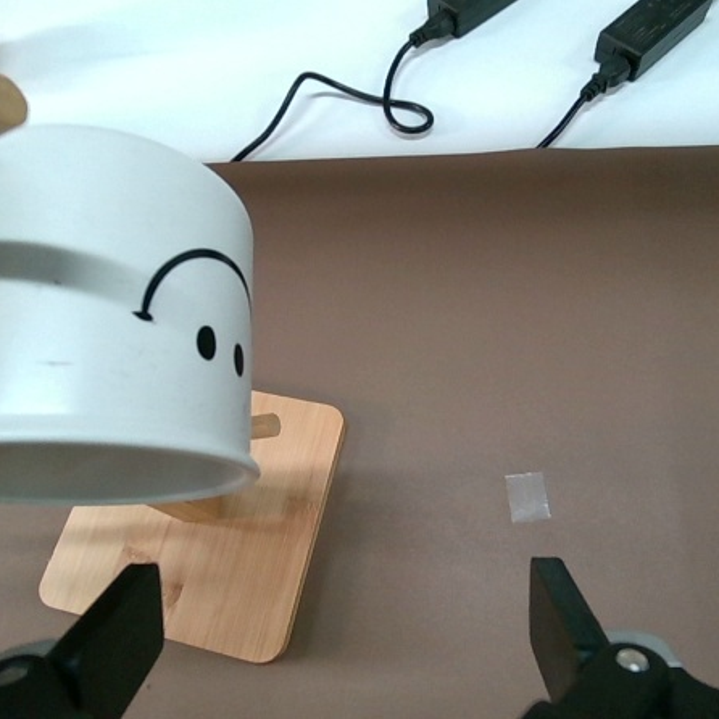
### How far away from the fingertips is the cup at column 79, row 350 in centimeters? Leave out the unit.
8.7

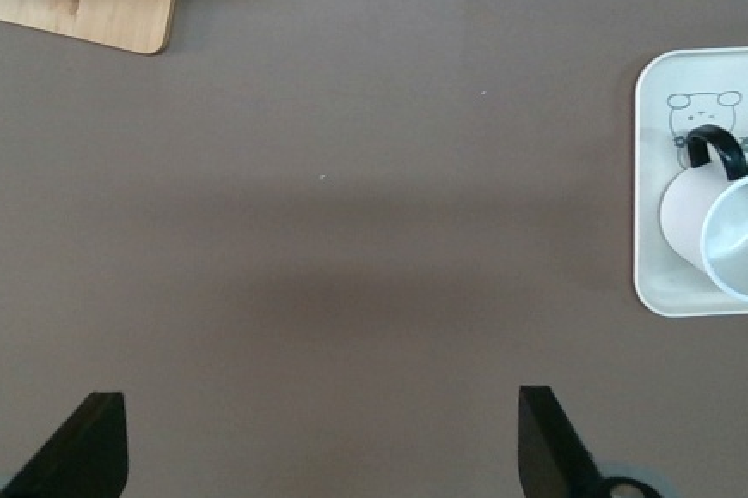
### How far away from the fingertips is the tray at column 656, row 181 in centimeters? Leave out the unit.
44.6

